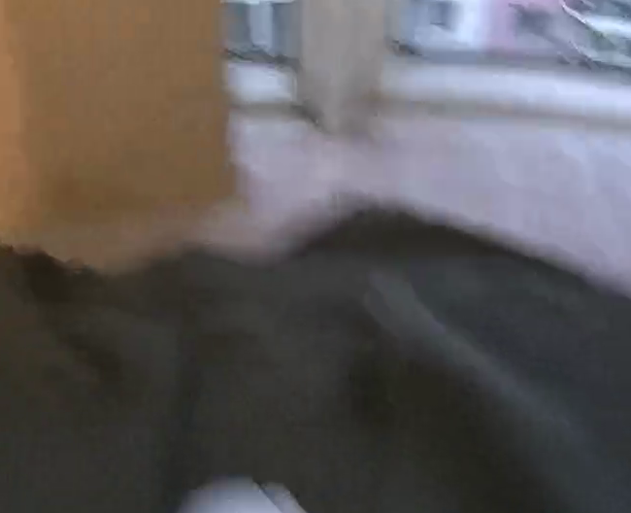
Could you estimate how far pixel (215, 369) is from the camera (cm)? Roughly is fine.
23 centimeters
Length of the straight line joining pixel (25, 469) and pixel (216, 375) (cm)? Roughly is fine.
8 centimeters
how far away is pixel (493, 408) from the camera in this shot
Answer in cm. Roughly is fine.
19 centimeters
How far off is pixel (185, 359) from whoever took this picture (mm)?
229 millimeters
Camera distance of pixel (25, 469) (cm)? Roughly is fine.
19 centimeters
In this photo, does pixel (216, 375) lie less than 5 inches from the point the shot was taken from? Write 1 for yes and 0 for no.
0
